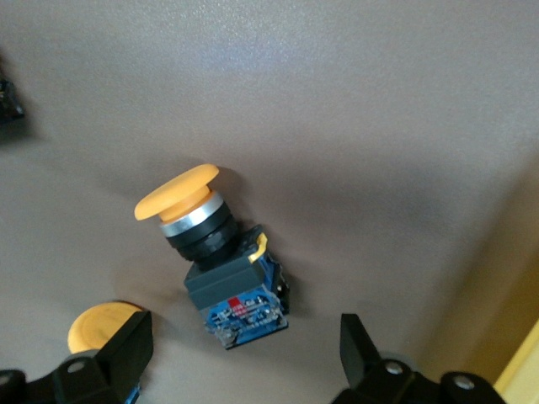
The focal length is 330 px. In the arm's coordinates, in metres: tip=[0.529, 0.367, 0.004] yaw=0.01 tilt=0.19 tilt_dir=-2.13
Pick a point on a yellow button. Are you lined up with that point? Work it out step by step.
Yellow button: at (215, 262)
Going straight down, the gripper lands at: (250, 321)
Offset right in the picture ≈ -0.012 m
Offset up in the picture ≈ 0.041 m
Picture right, in the arm's axes = (cos(yaw), sin(yaw)) = (cos(0.01), sin(0.01)) = (1.000, 0.010)
Picture up, in the arm's axes = (-sin(yaw), cos(yaw)) = (-0.010, 1.000)
Move = offset right * picture right + offset up * picture up = -0.012 * (1.000, 0.010) + 0.041 * (-0.010, 1.000) = (-0.012, 0.041) m
Goal = tip + move = (0.529, 0.367) + (-0.012, 0.041) = (0.517, 0.408) m
Distance to move = sqrt((-0.012)^2 + 0.041^2) = 0.043 m
Lined up (within 0.02 m)? 0.043 >= 0.02, so no
